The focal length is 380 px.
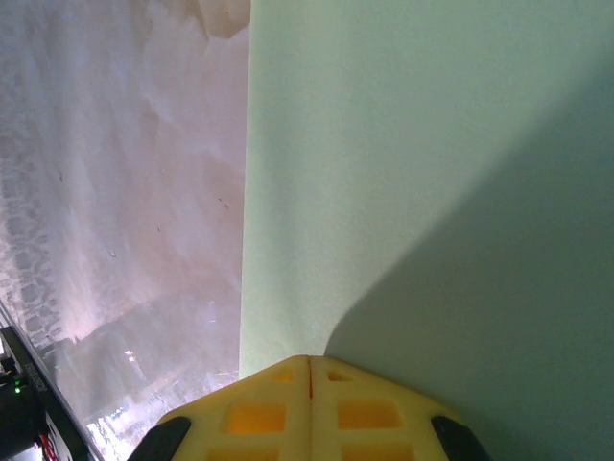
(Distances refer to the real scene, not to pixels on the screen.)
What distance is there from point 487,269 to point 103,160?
0.146 metres

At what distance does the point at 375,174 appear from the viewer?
7.0cm

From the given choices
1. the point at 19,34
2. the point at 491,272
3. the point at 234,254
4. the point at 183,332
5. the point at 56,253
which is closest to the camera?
the point at 491,272

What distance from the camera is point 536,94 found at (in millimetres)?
51

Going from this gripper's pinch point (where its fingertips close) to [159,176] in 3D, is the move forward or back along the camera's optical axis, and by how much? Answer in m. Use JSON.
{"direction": "forward", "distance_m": 0.029}

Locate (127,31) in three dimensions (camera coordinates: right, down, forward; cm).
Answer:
(-5.6, -6.3, 11.6)

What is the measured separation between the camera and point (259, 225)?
0.311 feet

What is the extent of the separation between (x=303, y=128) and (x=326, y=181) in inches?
0.48

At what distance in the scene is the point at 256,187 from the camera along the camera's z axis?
93 mm

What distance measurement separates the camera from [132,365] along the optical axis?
0.585 ft

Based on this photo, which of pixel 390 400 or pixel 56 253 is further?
pixel 56 253

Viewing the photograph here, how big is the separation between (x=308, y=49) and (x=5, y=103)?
239 mm

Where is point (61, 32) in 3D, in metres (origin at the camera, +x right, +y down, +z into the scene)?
(-0.097, -0.080, 0.148)

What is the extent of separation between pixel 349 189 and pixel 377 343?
1.28 inches

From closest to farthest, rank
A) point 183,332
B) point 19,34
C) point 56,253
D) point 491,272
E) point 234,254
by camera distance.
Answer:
point 491,272 → point 234,254 → point 183,332 → point 19,34 → point 56,253

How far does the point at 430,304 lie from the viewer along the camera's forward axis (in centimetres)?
6.9

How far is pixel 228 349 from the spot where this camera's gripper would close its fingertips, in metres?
0.035

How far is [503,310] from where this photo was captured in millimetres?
60

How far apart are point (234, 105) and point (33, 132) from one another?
172mm

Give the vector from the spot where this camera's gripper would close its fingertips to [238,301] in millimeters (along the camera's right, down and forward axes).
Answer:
(-20, -16, 15)

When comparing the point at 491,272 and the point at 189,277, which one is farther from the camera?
the point at 189,277

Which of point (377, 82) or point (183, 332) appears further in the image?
point (183, 332)

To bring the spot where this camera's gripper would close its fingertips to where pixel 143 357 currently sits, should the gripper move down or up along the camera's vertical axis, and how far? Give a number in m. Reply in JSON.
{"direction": "down", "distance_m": 0.019}

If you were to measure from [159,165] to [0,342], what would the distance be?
17.24 inches

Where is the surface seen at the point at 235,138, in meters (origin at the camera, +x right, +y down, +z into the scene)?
(-0.018, -0.024, 0.094)

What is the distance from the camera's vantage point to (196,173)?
0.356 feet

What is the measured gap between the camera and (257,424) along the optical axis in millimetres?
73
